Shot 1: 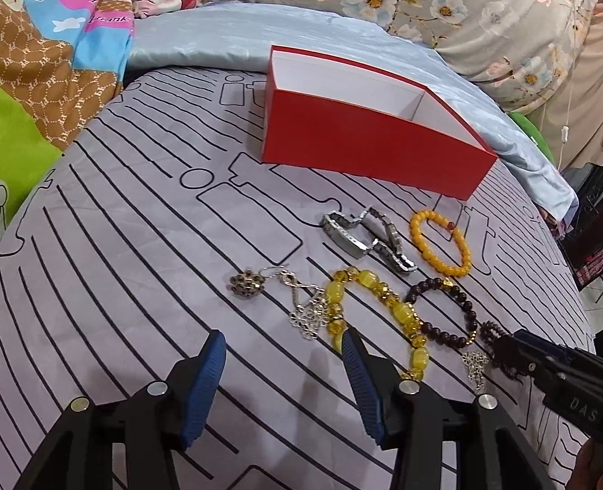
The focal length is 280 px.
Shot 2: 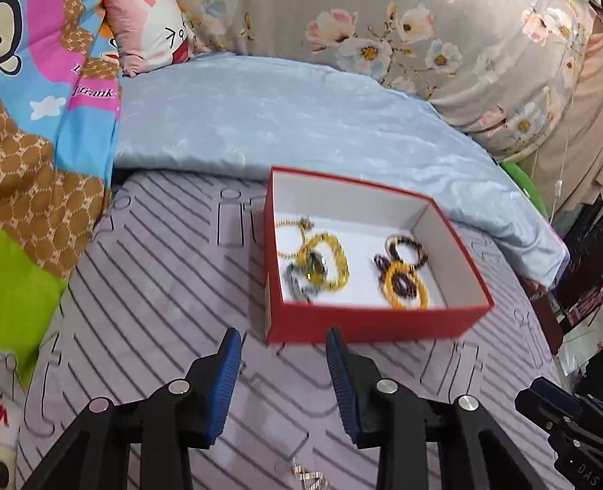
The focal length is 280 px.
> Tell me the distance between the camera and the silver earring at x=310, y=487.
It's about 14.5 centimeters away.
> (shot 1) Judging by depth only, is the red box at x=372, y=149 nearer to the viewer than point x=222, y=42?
yes
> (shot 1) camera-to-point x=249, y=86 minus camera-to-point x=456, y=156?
by 10.3 centimeters
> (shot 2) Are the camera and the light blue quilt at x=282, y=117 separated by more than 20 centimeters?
yes
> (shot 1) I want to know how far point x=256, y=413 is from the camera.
11.2 centimeters or so.
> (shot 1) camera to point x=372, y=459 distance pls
10.6 centimeters from the camera.
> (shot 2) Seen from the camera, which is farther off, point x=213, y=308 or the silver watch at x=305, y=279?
The silver watch at x=305, y=279 is farther.
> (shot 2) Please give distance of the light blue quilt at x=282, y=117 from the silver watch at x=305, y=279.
Roughly 35.4 centimeters in a straight line.
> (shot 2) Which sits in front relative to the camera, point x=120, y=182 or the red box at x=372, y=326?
Should be the red box at x=372, y=326.
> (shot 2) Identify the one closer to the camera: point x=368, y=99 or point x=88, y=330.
Point x=88, y=330 is nearer the lens.
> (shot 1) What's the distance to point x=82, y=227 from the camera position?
The depth is 14.2 centimeters.
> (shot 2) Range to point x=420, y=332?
Point x=420, y=332 sits about 24.2 centimeters away.
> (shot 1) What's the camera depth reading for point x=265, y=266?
16.3 centimeters.
